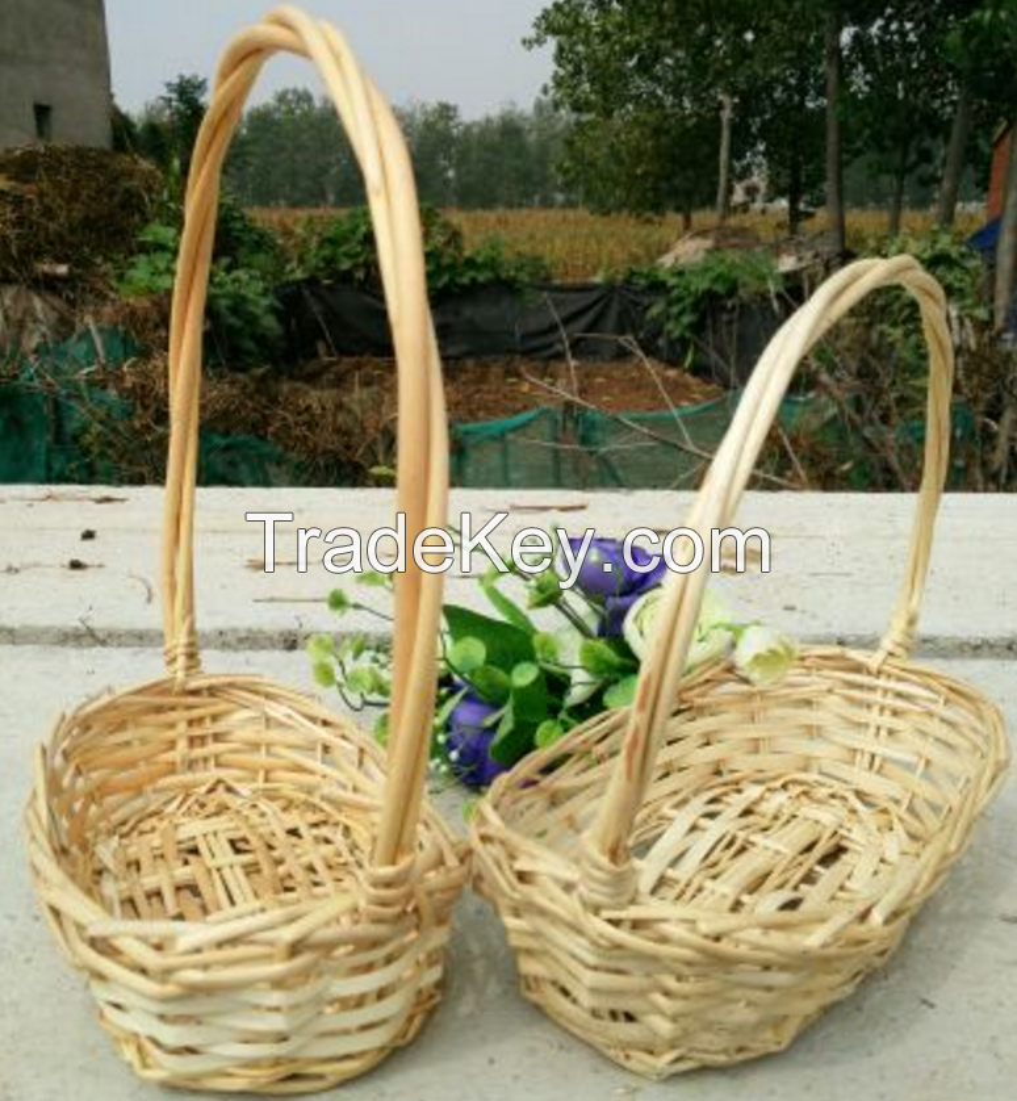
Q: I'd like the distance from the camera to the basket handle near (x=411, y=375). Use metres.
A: 0.581
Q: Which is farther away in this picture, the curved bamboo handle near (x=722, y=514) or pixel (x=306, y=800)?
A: pixel (x=306, y=800)
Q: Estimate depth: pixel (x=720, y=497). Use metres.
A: 0.599
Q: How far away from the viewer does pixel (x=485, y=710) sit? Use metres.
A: 0.778
